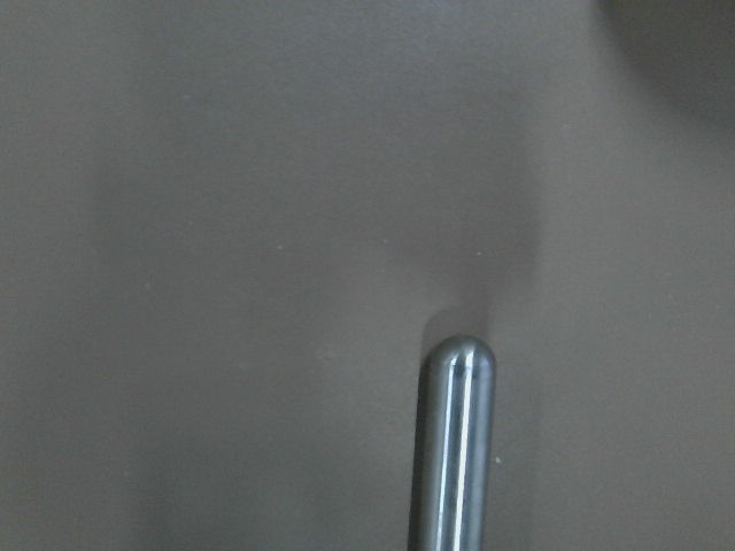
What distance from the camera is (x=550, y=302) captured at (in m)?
0.209

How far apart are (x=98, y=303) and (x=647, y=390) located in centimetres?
22.0

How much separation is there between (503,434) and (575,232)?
0.086 meters

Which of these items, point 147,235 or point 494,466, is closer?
point 147,235

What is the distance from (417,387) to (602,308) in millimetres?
80

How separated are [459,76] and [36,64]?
0.497ft

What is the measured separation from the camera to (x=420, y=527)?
0.212m

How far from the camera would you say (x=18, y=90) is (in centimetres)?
18.8

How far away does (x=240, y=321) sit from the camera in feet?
0.672

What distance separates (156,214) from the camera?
0.647ft

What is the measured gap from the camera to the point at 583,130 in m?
0.200

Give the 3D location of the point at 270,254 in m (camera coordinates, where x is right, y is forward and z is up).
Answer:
(-0.037, 0.201, 0.007)

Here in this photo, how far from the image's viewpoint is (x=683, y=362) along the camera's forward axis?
21.6 centimetres

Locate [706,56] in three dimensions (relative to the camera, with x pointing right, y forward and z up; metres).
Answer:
(0.126, 0.198, 0.081)

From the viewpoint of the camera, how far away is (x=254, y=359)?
207 millimetres

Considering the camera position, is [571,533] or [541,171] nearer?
[541,171]

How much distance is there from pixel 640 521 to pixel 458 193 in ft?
0.529

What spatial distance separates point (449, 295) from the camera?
8.15 inches

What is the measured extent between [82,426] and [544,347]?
0.609 feet

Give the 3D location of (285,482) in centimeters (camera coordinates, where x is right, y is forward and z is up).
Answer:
(-3.4, 21.6, -8.5)

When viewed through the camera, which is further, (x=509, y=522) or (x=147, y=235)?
(x=509, y=522)
